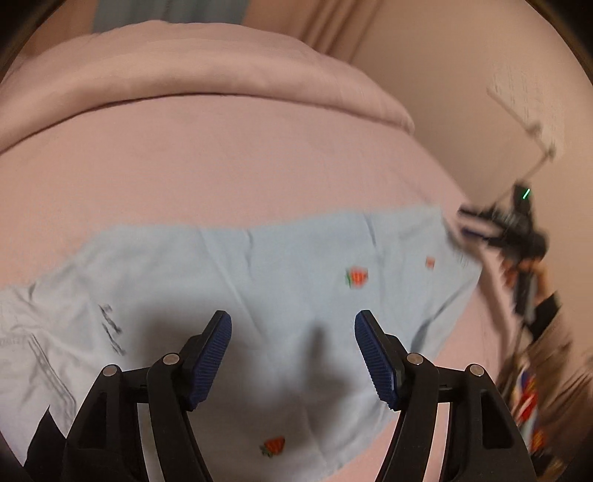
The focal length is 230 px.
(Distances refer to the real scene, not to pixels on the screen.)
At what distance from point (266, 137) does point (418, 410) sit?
0.290m

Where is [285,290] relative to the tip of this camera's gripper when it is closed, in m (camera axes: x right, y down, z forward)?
(-0.006, -0.007, 0.025)

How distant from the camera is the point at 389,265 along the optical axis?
0.676 ft

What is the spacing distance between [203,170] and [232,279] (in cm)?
11.0

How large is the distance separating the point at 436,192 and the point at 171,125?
1.523ft

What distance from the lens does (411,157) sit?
448mm

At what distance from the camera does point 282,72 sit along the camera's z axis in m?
0.332

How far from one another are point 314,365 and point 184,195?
0.160 metres

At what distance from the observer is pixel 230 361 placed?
121mm

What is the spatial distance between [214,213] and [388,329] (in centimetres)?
16.7

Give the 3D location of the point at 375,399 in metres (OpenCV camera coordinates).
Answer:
(0.059, 0.107, 0.133)

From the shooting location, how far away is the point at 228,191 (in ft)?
0.618

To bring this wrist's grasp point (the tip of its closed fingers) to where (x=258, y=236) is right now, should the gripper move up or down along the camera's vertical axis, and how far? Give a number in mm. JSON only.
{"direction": "up", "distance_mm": 46}

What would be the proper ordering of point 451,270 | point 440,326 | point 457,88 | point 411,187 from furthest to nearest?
point 457,88
point 411,187
point 451,270
point 440,326

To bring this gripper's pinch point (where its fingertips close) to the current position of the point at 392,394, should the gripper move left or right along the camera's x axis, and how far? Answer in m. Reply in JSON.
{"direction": "right", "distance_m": 0.033}

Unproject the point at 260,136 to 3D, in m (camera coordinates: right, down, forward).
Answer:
(-0.042, -0.140, 0.256)

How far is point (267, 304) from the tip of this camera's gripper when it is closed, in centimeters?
2.4

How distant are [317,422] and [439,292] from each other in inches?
7.42

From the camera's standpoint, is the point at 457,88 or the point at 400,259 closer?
the point at 400,259

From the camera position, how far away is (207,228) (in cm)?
16.0

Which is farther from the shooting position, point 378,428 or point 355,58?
point 355,58

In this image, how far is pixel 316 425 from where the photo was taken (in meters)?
0.114

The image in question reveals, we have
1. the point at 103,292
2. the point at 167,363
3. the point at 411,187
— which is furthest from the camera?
the point at 411,187

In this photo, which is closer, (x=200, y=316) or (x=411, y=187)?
(x=200, y=316)

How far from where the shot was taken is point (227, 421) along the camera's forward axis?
100 mm

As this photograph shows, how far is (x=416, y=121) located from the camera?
0.745 m

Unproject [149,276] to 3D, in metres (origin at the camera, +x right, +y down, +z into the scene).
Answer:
(-0.093, 0.017, 0.125)
